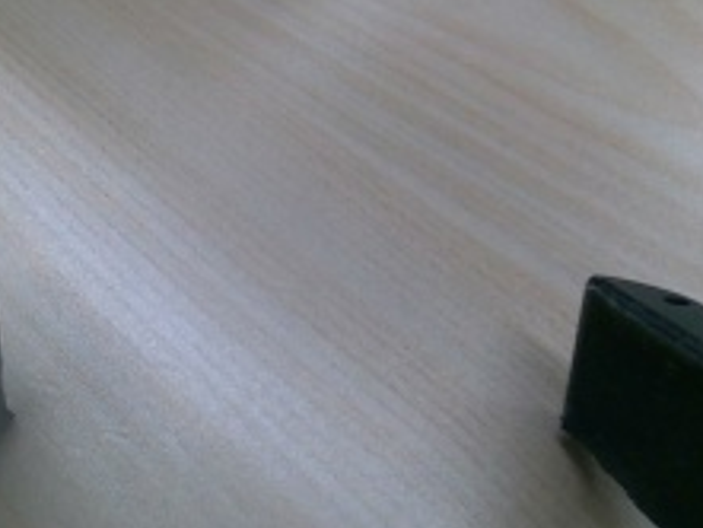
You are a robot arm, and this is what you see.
Quick one: depth of the point at (281, 4)?
[A] 14.1 cm [B] 7.3 cm [C] 27.3 cm [D] 3.7 cm
[A]
Can you tell me whether the point at (332, 440) or the point at (265, 135) is closer to the camera?
[A] the point at (265, 135) [B] the point at (332, 440)
[B]
please estimate depth for the point at (434, 526)
[A] 2.6 cm [B] 6.3 cm [C] 4.1 cm [D] 9.7 cm
[D]
Say the depth of the point at (192, 132).
[A] 21.2 cm [B] 12.3 cm [C] 36.7 cm [D] 63.5 cm
[B]
Depth of the point at (84, 313) from the viewer?
[A] 10.3 cm [B] 14.8 cm [C] 7.2 cm [D] 5.0 cm
[A]
depth from camera for the point at (695, 230)
[A] 21.4 cm [B] 12.8 cm
[B]
Estimate how far the point at (281, 4) lies from the point at (434, 526) in the physical scene.
[A] 1.2 cm [B] 5.0 cm [C] 2.4 cm [D] 10.2 cm
[D]
